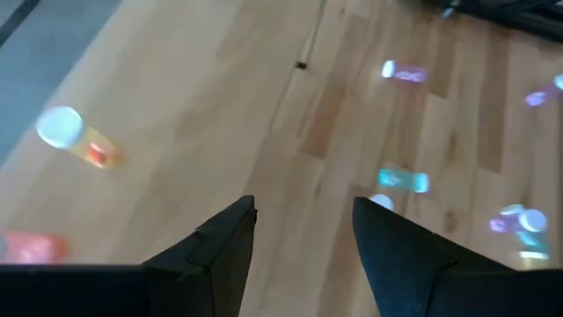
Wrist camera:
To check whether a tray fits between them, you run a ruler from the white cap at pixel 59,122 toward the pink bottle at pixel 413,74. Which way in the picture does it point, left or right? Right.
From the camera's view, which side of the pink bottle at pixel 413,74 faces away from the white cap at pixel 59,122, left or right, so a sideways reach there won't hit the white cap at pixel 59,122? Right.
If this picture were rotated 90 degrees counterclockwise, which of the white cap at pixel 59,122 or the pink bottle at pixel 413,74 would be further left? The pink bottle.
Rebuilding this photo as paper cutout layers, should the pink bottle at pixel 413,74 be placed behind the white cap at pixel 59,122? Yes.
